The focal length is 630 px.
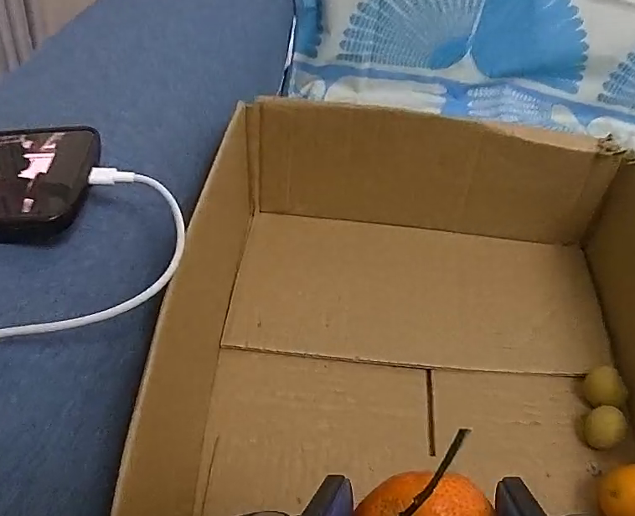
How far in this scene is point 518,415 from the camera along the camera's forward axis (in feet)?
1.205

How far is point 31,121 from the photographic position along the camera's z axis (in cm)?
35.5

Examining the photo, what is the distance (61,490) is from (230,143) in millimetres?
239

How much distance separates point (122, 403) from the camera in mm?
281

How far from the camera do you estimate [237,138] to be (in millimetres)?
409

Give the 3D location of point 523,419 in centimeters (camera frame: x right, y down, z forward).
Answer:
(12.8, 10.0, 36.6)

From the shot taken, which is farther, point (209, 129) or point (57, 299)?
point (209, 129)

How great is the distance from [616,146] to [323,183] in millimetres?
218

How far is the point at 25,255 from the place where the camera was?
27.6 centimetres

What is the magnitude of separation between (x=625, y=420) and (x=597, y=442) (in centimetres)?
3.4

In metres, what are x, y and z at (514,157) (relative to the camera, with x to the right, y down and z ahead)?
(0.139, -0.075, 0.428)

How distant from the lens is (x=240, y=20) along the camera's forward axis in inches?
20.76

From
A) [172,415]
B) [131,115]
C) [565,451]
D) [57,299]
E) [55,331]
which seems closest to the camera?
[55,331]

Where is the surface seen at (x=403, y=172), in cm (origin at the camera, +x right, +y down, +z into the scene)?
(6.1, -6.3, 45.0)

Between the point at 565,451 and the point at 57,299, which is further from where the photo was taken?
the point at 565,451

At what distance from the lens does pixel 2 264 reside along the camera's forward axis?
269mm

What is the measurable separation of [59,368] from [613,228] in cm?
37.8

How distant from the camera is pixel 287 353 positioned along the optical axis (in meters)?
0.396

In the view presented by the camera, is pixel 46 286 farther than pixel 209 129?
No

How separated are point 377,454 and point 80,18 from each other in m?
0.412

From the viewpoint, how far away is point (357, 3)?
2.091 ft

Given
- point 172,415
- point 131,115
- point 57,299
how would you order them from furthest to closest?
point 131,115, point 172,415, point 57,299
